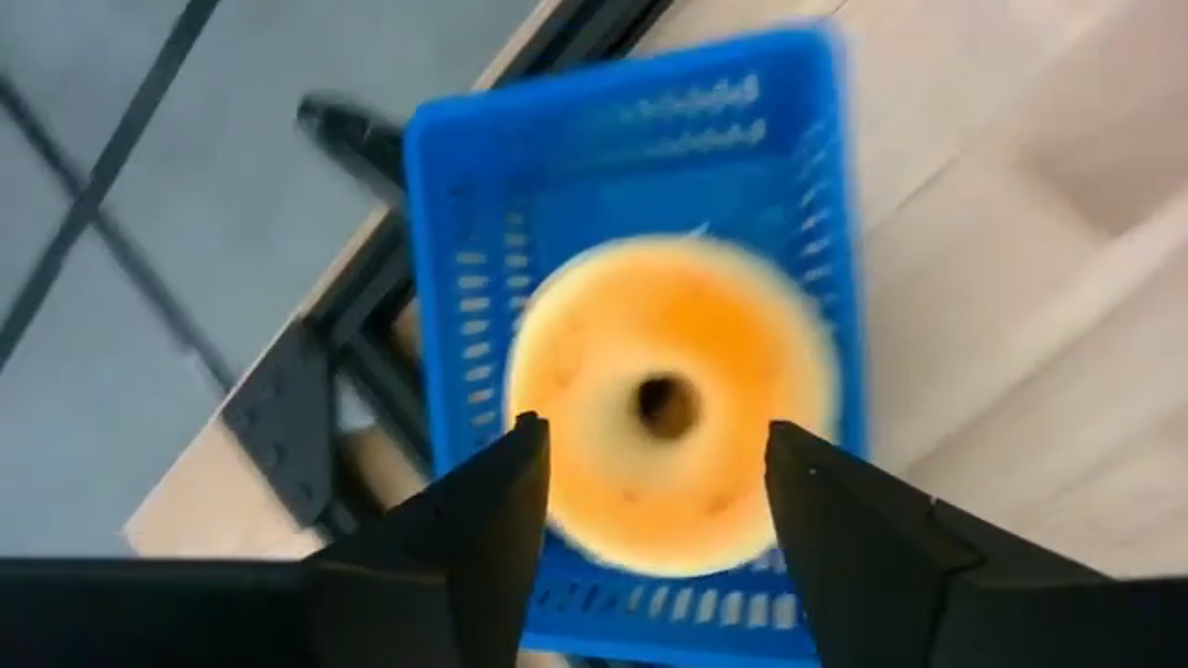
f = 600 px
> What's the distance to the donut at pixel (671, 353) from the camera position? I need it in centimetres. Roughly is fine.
14 cm.
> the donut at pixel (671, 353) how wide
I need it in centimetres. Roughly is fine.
8 cm.
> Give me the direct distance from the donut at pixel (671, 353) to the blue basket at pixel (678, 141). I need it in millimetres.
75 mm.
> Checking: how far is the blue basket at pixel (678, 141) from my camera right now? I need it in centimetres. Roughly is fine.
18 cm.
